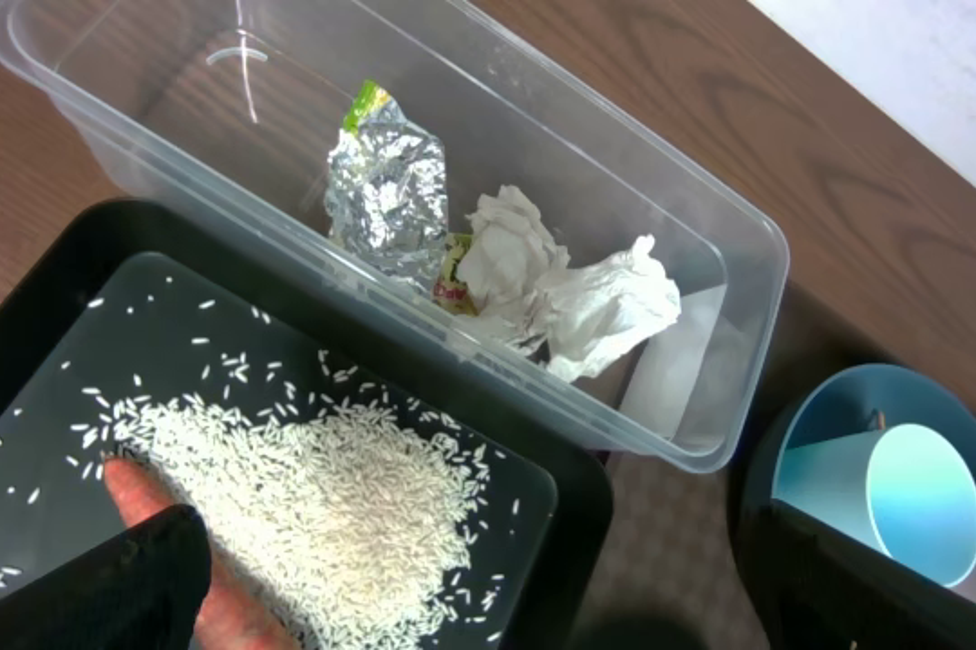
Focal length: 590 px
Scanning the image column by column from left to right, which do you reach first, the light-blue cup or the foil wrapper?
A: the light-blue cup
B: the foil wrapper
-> B
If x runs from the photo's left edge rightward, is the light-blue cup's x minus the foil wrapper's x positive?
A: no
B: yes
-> B
